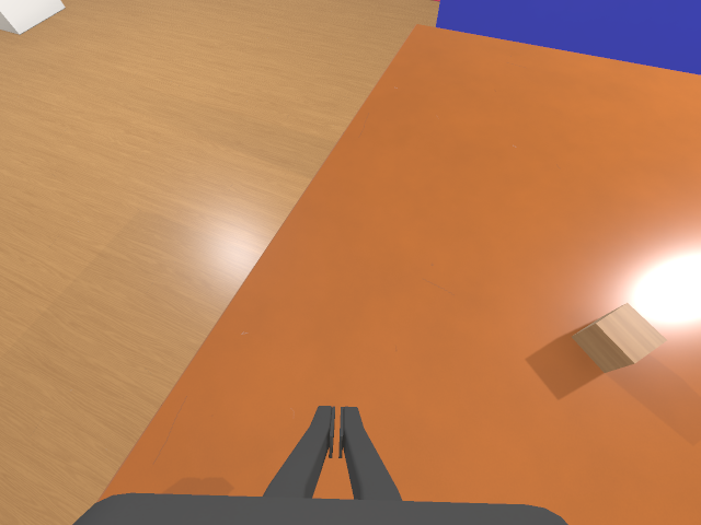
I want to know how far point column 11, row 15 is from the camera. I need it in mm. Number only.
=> 1612
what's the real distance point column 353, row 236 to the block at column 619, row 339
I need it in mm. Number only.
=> 180
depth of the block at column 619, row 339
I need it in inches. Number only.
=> 7.4
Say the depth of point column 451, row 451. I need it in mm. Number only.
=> 187
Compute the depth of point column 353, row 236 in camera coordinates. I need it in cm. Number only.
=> 26.2
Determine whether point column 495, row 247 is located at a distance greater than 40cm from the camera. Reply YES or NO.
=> NO
